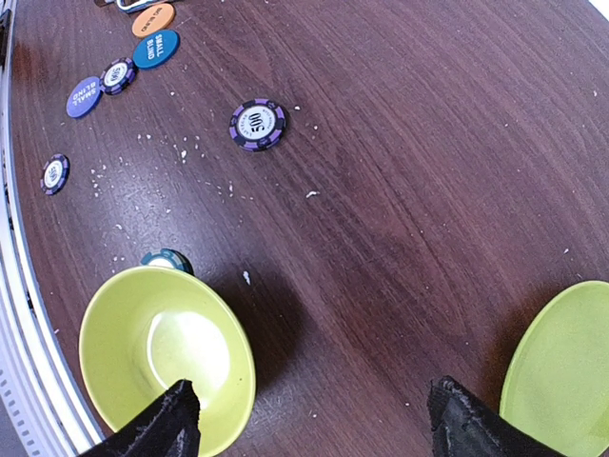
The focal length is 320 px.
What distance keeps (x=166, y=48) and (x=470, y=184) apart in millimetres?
281

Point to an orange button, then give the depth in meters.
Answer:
[152,19], 0.257 meters

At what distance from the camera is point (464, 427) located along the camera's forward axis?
66 mm

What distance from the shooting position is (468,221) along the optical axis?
200 mm

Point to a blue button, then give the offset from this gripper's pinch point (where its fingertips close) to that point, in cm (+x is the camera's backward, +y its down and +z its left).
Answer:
(156, 49), offset (-15.4, -21.9, 14.4)

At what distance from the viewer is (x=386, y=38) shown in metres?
0.232

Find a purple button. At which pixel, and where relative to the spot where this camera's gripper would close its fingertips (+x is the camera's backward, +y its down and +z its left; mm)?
[84, 96], offset (-153, -182, 223)

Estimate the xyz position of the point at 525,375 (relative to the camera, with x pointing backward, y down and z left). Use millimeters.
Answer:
(-169, 101, -147)

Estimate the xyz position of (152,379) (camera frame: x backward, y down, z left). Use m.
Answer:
(-0.186, 0.104, 0.107)

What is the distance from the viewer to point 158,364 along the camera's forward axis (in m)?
0.190

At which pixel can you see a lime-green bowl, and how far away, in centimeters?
(162,352), 19.1 centimeters

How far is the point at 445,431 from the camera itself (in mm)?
77

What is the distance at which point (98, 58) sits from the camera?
0.850ft

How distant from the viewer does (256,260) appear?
20.6cm

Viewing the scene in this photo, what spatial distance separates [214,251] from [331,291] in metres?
0.082

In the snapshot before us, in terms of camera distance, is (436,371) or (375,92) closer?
(436,371)

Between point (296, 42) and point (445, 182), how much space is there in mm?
163

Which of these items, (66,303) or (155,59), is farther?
(155,59)

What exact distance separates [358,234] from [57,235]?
0.253 meters

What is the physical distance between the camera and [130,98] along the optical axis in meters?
0.242
